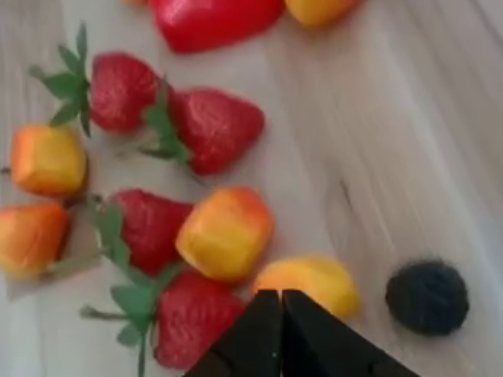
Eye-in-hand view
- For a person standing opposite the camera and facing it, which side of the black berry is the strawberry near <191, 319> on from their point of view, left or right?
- Right
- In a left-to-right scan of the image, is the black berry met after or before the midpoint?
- After
